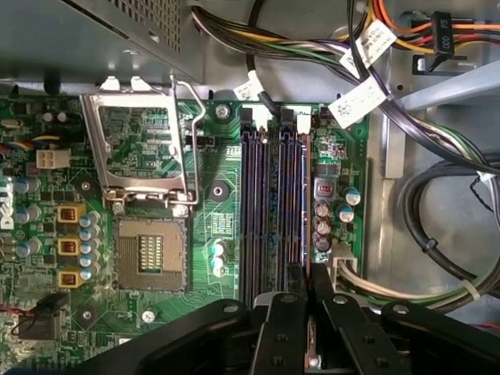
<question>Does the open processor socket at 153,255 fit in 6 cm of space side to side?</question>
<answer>Yes</answer>
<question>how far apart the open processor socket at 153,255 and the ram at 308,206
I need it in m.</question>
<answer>0.092 m</answer>
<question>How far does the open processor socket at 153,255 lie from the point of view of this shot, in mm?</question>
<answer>Maybe 198 mm.</answer>
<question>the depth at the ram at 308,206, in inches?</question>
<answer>Estimated at 7.4 in.</answer>
